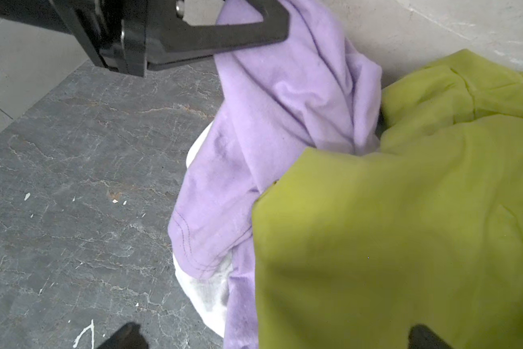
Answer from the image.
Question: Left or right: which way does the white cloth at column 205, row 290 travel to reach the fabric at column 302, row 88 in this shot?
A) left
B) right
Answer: B)

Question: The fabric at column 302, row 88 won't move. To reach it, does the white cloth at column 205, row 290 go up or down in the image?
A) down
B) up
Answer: B)

